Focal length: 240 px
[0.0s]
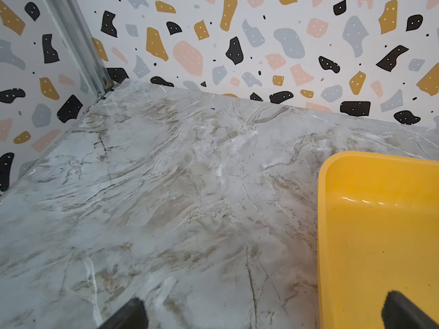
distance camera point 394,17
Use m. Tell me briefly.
Approximately 0.316 metres.

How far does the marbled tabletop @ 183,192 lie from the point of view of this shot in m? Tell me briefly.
Maybe 0.335 metres.

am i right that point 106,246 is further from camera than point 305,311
Yes

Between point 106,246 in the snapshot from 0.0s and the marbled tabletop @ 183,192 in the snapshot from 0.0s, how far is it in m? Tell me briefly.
Around 0.103 metres, point to point.

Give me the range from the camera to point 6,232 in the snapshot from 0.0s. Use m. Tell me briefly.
Roughly 0.324 metres.

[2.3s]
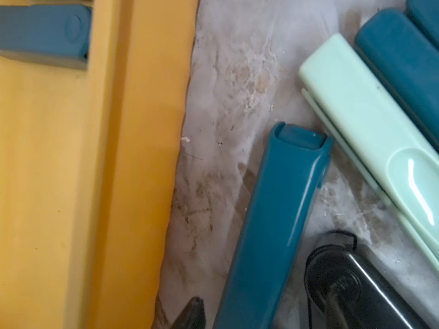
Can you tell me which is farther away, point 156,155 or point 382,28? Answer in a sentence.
Point 156,155 is the more distant one.

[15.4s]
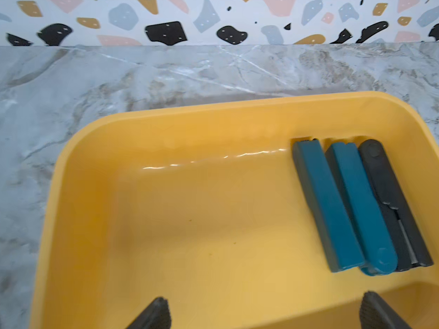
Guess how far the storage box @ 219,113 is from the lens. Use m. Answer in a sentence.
I'd say 0.230 metres.

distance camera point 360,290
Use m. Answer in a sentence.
The depth is 0.210 metres.

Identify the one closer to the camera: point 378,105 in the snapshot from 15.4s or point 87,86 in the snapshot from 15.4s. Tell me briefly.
Point 378,105 in the snapshot from 15.4s, it seems.

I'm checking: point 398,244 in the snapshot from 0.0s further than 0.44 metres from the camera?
No

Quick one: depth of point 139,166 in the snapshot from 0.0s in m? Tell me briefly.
Maybe 0.373 metres.

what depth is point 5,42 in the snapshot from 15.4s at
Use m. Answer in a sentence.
It's about 0.385 metres away.

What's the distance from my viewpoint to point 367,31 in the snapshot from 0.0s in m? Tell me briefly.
Approximately 0.339 metres.

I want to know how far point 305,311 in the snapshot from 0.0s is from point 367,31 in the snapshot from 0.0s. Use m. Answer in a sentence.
The distance is about 0.381 metres.

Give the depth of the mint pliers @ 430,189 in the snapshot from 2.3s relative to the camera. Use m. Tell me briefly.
Estimated at 0.068 metres.

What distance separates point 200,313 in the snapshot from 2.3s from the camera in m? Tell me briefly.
Close to 0.086 metres.

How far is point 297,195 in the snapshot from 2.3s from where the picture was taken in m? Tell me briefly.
Roughly 0.091 metres.

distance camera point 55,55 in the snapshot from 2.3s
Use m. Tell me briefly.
0.168 metres, roughly.

